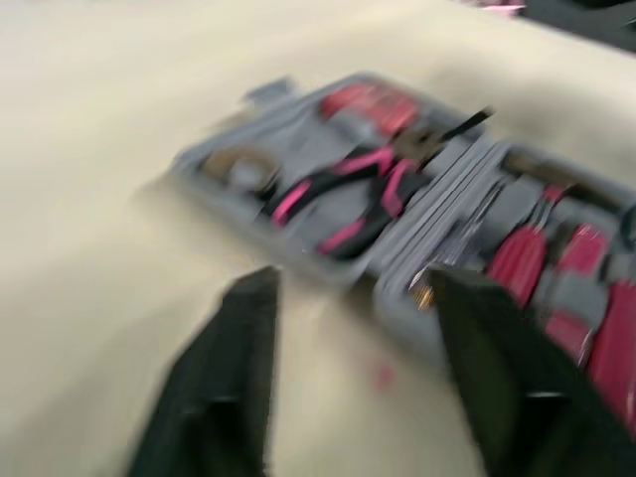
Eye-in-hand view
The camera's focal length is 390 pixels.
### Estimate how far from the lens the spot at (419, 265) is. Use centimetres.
It's roughly 17.9 centimetres from the lens.

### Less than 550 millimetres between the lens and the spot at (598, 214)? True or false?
true

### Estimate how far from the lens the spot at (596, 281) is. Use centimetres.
It's roughly 19.3 centimetres from the lens.

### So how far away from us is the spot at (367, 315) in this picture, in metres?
About 0.172 metres from the camera.

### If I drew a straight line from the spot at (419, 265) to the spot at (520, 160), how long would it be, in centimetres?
~14.1 centimetres

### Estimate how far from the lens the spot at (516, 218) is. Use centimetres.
Somewhere near 21.9 centimetres.

